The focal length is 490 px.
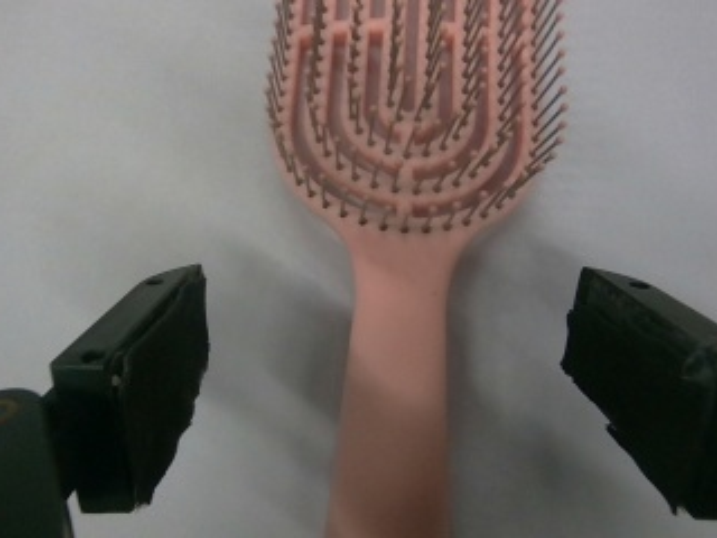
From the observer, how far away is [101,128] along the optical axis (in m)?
0.135

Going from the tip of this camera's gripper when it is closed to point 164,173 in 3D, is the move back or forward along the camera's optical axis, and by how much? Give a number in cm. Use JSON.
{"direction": "forward", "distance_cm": 2.1}

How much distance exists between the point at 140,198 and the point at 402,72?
79 mm

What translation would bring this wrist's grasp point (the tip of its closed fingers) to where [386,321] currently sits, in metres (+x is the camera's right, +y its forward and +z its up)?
(0.002, -0.006, -0.005)

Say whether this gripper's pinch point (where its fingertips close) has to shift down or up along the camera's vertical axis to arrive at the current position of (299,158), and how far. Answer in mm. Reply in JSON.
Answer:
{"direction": "up", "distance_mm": 34}

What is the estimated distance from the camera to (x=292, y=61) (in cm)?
13.1

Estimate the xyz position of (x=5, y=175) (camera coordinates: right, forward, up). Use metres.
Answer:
(-0.100, 0.133, 0.026)

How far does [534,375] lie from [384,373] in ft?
0.148

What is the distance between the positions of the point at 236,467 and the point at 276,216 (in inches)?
2.59

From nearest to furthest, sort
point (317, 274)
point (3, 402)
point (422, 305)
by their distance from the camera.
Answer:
point (3, 402)
point (422, 305)
point (317, 274)

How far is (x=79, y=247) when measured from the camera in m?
0.130

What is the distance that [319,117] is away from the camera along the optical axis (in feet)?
0.411

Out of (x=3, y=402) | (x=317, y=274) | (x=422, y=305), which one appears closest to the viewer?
(x=3, y=402)

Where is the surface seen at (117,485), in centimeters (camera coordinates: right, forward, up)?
(-3.3, 6.4, -2.9)

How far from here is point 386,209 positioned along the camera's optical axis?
115 mm

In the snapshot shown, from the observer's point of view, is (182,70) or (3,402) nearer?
(3,402)

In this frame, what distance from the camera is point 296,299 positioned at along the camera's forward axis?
12.8cm

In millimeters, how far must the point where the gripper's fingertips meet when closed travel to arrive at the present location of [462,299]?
28

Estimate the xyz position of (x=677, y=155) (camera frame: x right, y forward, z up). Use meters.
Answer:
(0.086, 0.135, 0.031)

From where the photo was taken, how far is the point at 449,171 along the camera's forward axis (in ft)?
0.391

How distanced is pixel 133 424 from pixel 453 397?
3.23 inches

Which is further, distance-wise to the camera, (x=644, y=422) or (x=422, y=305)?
(x=422, y=305)

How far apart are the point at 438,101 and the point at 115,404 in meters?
0.102

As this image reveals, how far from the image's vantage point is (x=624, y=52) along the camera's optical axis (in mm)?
140

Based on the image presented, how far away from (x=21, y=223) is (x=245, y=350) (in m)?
0.073

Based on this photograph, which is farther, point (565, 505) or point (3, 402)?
point (565, 505)

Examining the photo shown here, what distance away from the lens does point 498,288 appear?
129 mm
